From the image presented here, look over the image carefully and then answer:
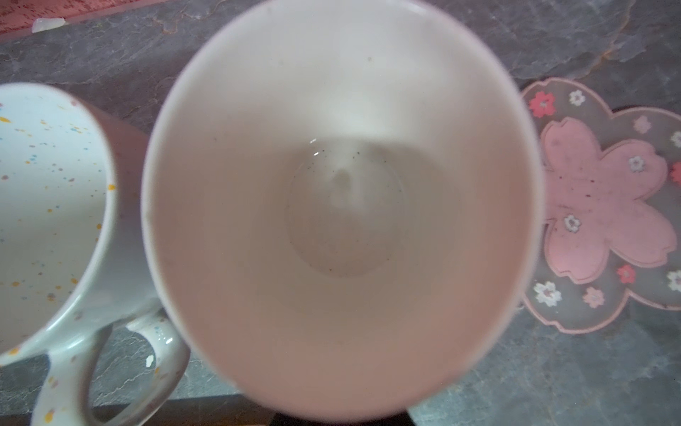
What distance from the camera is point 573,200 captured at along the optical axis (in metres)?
0.155

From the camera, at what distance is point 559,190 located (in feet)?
0.515

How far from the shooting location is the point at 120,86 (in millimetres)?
205

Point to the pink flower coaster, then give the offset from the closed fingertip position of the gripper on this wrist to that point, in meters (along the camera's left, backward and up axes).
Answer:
(604, 206), offset (-0.173, -0.059, 0.051)

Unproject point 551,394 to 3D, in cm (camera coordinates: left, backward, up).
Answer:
(-12.8, -14.1, -10.4)

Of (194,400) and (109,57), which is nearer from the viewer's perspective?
(194,400)

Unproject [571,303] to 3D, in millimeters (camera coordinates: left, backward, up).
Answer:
(-144, -146, -55)

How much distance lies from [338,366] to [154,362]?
0.561 feet

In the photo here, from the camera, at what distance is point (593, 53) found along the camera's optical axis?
172 millimetres

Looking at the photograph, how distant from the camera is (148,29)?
0.697 feet

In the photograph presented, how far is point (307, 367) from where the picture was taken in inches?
2.50

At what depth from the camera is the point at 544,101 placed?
0.168 meters

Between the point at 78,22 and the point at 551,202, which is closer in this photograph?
the point at 551,202

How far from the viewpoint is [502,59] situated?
0.582 ft

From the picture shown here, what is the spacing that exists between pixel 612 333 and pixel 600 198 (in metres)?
0.077

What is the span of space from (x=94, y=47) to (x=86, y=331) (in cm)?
25.8

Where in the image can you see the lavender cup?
(342, 185)

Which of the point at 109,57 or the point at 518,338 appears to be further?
the point at 109,57

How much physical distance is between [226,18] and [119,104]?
11.4 centimetres
